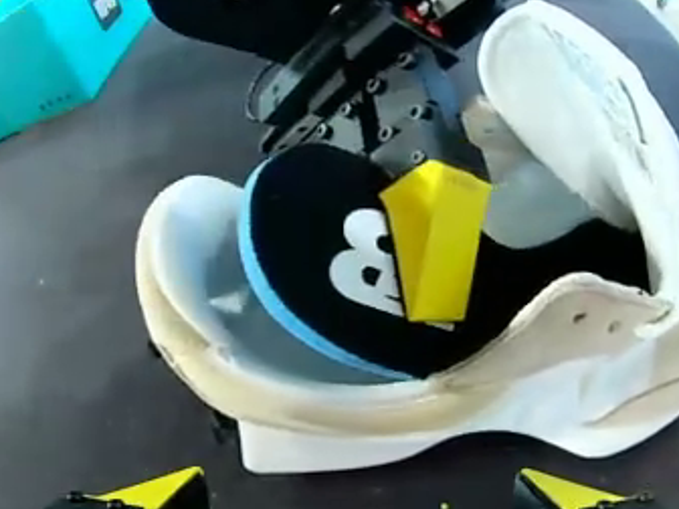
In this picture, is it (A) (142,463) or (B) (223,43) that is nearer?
(B) (223,43)

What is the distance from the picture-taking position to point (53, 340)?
0.228 metres

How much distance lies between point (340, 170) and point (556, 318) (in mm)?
65

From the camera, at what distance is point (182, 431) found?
0.621 feet

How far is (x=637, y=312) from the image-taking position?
0.097m

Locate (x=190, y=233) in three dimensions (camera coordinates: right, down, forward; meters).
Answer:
(-0.040, -0.006, 0.111)

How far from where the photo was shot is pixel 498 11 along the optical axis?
121 mm

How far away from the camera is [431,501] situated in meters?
0.158

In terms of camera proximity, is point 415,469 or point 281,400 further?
point 415,469

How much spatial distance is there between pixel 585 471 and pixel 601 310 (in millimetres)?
111

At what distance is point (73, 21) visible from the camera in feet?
1.060

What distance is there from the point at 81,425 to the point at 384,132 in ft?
0.716

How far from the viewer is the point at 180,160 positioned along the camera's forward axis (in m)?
0.292

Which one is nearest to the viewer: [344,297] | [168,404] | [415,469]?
[344,297]

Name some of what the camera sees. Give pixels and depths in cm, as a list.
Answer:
- insole (316, 253): 9.9 cm

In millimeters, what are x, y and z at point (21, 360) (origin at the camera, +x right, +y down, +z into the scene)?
(-217, 62, 225)

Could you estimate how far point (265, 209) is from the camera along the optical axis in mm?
96

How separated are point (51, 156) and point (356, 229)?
1.233 feet
